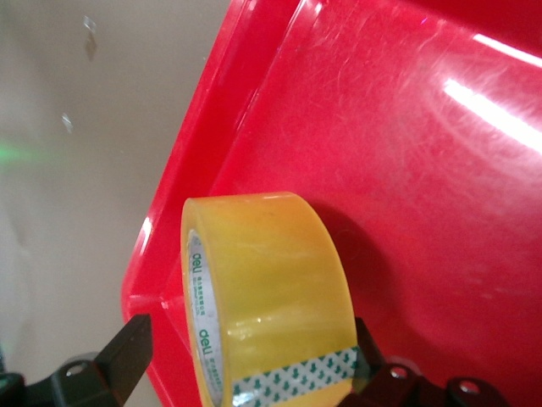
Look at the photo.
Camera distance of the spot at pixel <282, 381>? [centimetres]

~11.5 centimetres.

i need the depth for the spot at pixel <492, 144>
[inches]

~5.3 inches.

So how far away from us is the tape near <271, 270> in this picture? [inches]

~4.8 inches.

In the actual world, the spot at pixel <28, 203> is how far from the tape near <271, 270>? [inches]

~23.9 inches.

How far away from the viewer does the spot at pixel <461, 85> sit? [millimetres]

~141 millimetres.

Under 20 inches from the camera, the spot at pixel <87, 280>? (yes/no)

Yes.

